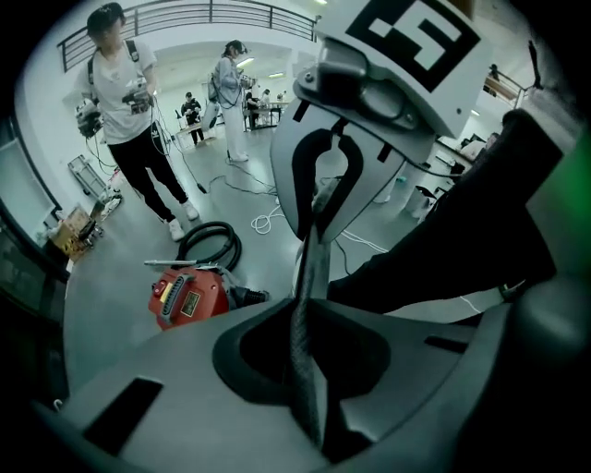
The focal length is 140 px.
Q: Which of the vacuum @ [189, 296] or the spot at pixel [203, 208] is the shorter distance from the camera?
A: the vacuum @ [189, 296]
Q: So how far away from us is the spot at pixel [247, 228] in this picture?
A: 104.9 centimetres
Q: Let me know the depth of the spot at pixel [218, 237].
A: 96.1 centimetres
